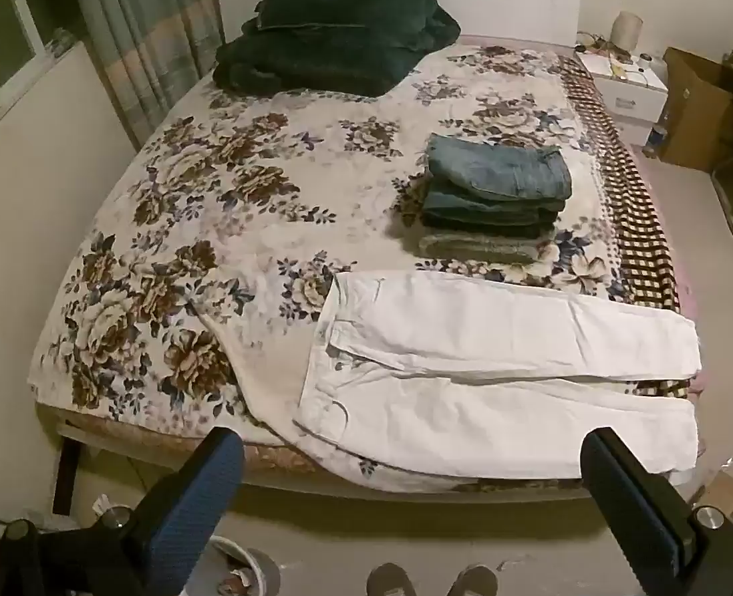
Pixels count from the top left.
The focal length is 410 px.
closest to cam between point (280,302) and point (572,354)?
point (572,354)
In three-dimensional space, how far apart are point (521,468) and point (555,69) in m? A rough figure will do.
1.59
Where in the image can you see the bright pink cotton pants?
no bright pink cotton pants in view
